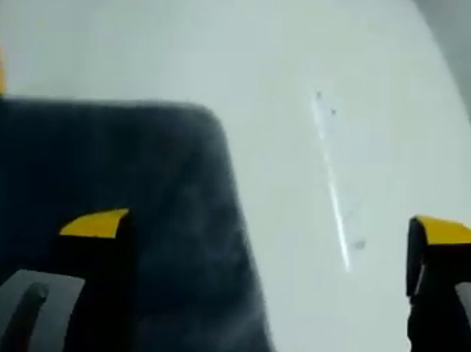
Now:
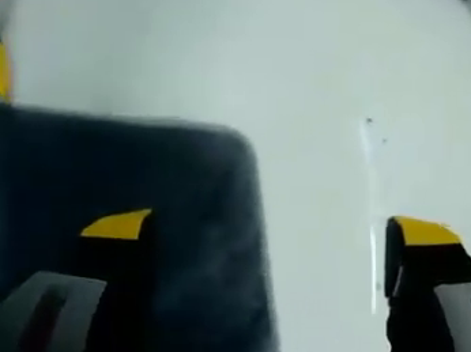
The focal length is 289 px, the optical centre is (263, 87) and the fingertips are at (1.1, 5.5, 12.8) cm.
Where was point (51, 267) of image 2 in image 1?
[33, 263]
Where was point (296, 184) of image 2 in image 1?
[260, 152]
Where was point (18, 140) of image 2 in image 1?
[10, 131]
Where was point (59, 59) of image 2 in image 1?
[44, 56]
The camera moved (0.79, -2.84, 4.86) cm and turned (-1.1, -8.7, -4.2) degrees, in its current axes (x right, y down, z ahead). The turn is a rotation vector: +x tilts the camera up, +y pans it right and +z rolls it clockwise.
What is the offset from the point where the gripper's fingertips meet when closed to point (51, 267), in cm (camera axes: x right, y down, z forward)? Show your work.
Match in image 1: (33, 263)
Lens distortion: too large to triangulate
Estimated depth ~ 15.7 cm
Right of the camera ~ -17.9 cm
Down from the camera ~ 15.2 cm
From the fingertips = (right, down, depth) - fingertips = (-17.9, 15.2, 15.7) - (1.1, 5.5, 12.8) = (-19.0, 9.7, 2.9) cm
Would the fingertips close on that exact spot? no
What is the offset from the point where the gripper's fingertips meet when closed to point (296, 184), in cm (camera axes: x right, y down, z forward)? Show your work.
Match in image 1: (260, 152)
Lens distortion: too large to triangulate
Estimated depth ~ 28.8 cm
Right of the camera ~ 3.4 cm
Down from the camera ~ 10.1 cm
From the fingertips = (right, down, depth) - fingertips = (3.4, 10.1, 28.8) - (1.1, 5.5, 12.8) = (2.3, 4.6, 16.0) cm
Would the fingertips close on that exact spot? no
